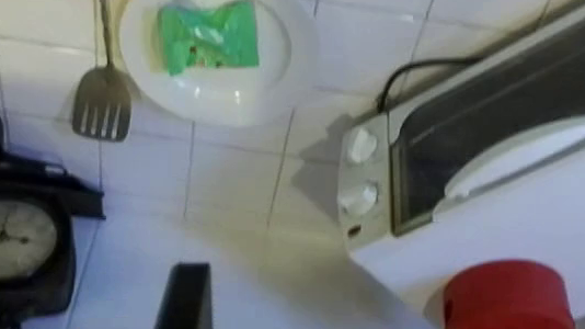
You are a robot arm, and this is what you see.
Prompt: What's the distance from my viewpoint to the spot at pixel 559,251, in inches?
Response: Roughly 29.6in.

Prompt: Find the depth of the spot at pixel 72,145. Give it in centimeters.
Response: Roughly 97.2cm.

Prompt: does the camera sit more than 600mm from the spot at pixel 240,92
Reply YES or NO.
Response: YES.

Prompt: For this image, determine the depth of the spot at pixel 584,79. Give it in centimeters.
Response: Roughly 71.8cm.

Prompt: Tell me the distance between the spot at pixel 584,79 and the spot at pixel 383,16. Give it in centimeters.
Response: Roughly 20.4cm.

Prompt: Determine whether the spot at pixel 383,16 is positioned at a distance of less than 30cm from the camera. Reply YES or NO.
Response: NO.

